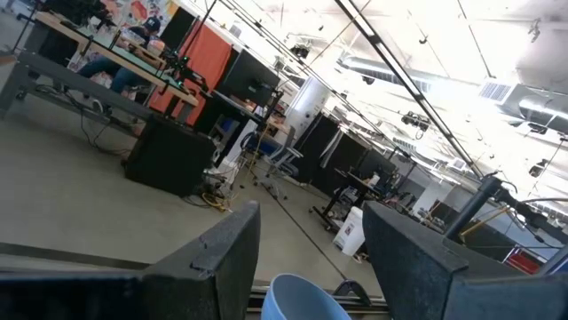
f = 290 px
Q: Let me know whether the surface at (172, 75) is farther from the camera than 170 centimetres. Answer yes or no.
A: Yes.
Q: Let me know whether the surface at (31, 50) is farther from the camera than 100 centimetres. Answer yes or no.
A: Yes.
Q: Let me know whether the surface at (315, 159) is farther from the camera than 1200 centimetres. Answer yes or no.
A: No.
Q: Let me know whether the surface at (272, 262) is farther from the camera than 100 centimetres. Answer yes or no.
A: Yes.
